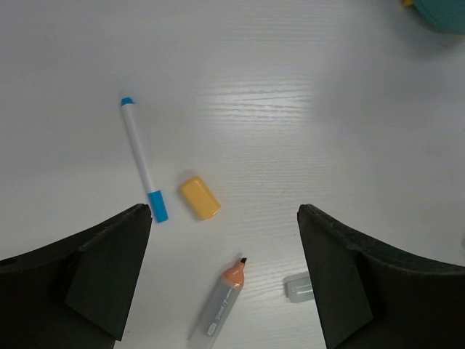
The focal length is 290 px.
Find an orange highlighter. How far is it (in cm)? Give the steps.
Location: (219, 304)
Opposite edges: (207, 297), (230, 309)
Apparent span = √((230 − 207)² + (309 − 297)²) = 26 px
Real span ≈ 2.6 cm
Distance = focal length × real span / apparent span = 290 × 2.6 / 26 = 29.0 cm
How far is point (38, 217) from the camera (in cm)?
25.7
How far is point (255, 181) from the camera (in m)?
0.295
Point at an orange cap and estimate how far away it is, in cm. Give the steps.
Location: (200, 198)
Opposite edges: (186, 180), (212, 216)
Apparent span = √((212 − 186)² + (216 − 180)²) = 44 px
Real span ≈ 4.3 cm
Distance = focal length × real span / apparent span = 290 × 4.3 / 44 = 28.3 cm
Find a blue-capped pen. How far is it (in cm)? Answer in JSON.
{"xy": [139, 157], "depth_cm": 26.9}
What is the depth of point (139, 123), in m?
0.271
